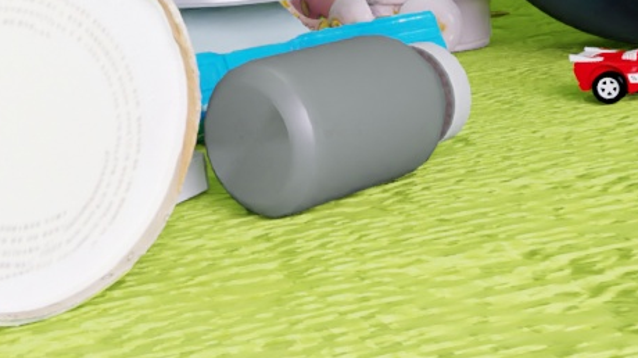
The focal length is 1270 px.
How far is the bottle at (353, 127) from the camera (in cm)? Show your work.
Opposite edges: (207, 156), (464, 70)
Physical size ≈ 10.6 cm
Size in the image = √((464 - 207)² + (156 - 70)²) = 271 px
Distance from the camera = focal length · physical size / size in the image = 1270 · 10.6 / 271 = 49.7 cm
